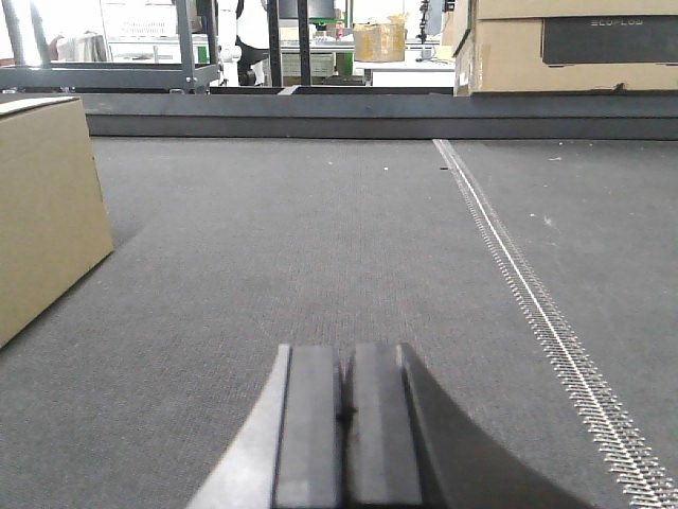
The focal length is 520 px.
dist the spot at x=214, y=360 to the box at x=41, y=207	0.194 meters
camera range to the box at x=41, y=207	0.418 meters
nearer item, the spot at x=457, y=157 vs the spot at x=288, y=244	The spot at x=288, y=244
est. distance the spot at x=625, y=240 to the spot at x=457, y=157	0.355 meters
